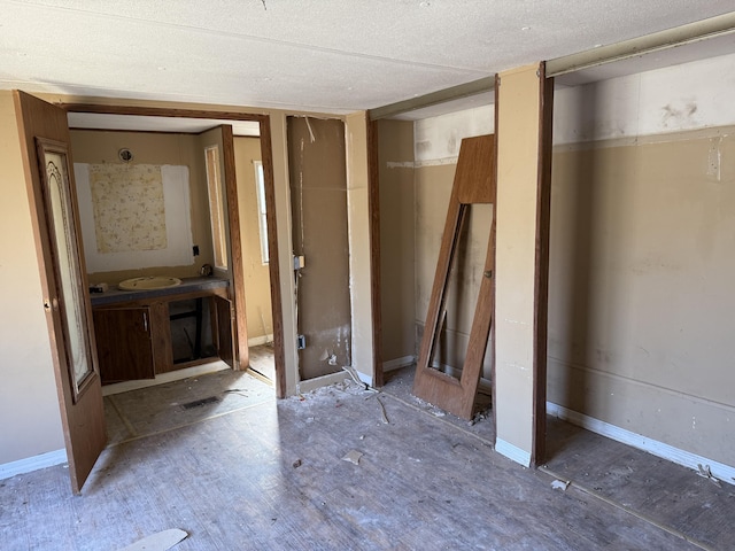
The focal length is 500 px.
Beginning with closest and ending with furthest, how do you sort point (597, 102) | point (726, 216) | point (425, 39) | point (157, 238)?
point (425, 39)
point (726, 216)
point (597, 102)
point (157, 238)

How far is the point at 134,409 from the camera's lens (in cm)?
395

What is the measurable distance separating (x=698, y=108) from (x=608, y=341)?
4.81 feet

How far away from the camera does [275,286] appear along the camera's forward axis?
12.8 ft

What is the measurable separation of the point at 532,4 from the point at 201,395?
12.2 ft

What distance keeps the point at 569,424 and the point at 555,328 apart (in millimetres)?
667

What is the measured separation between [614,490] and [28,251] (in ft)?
11.8

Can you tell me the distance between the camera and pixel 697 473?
2830 millimetres

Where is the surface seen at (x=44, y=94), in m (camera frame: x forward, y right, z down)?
(2.97, -1.93, -1.08)

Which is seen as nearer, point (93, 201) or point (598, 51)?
point (598, 51)

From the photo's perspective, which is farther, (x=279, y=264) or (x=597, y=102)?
(x=279, y=264)

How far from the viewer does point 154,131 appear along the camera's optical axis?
15.5 ft

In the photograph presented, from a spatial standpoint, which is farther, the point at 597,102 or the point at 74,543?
the point at 597,102

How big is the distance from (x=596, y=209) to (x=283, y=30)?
229cm

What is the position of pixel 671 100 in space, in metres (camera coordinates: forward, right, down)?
(2.79, 1.70, -0.98)

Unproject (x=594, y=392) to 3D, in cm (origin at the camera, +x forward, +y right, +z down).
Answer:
(336, 153, 79)

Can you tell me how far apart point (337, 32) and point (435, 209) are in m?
2.57

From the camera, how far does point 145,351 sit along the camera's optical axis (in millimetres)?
4383

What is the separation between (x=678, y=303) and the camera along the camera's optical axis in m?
2.88

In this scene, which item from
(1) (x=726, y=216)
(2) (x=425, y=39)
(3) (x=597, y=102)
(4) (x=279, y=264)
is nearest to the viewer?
(2) (x=425, y=39)

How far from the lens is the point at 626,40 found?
87.4 inches

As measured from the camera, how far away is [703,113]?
8.75 feet

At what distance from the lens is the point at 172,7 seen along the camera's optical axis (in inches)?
64.6
